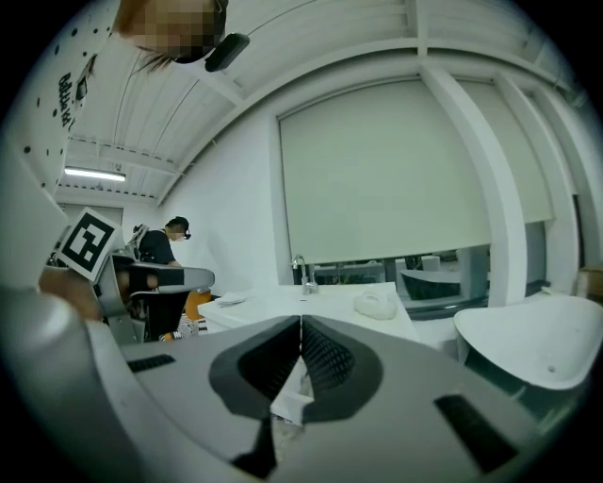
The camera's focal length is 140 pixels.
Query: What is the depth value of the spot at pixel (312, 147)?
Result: 110.6 centimetres
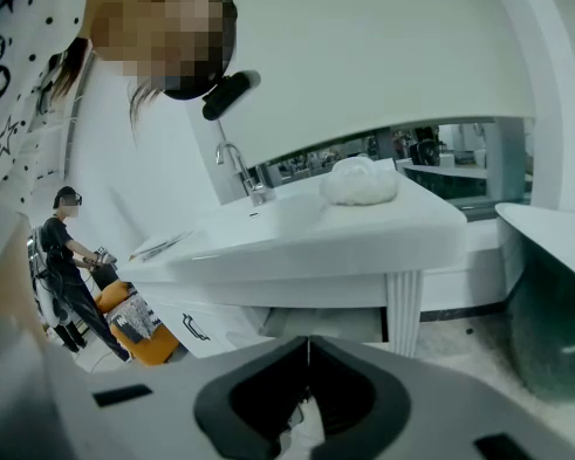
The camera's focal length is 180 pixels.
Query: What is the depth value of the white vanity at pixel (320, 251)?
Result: 17.3 centimetres
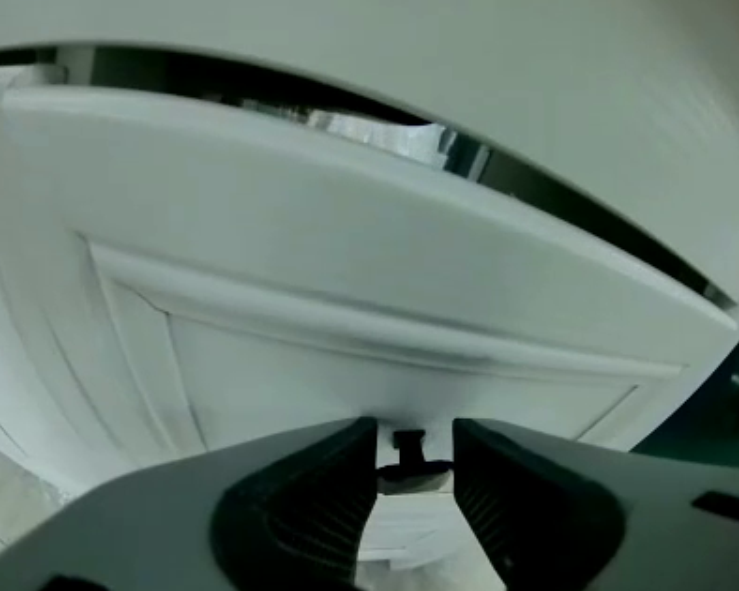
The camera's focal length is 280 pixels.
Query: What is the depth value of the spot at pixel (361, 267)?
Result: 6.2 centimetres
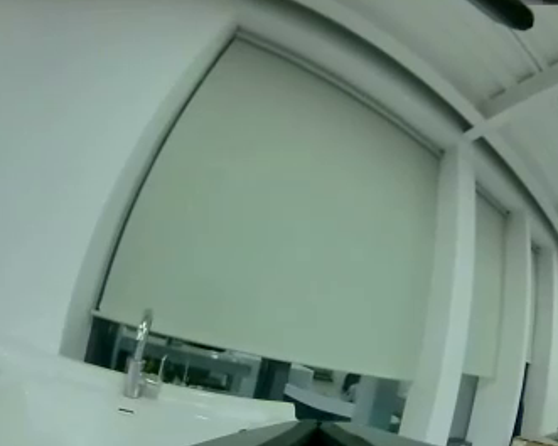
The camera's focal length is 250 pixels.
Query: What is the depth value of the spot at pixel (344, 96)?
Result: 153.1 centimetres
